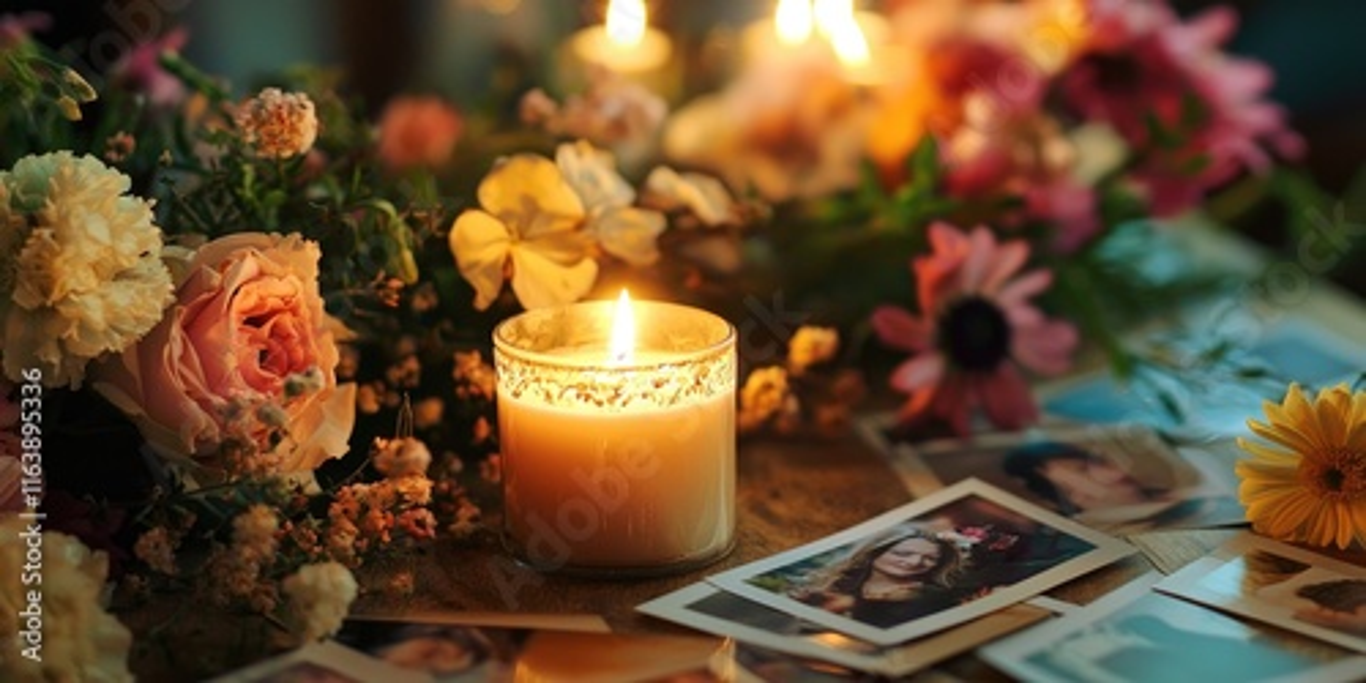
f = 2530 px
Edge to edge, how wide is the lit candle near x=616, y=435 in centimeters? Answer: Approximately 7.3 centimeters.
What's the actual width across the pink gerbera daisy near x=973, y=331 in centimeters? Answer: Approximately 7.6 centimeters.
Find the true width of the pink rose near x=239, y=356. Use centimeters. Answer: Approximately 7.1 centimeters.
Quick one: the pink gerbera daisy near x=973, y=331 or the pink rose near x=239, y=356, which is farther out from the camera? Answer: The pink gerbera daisy.
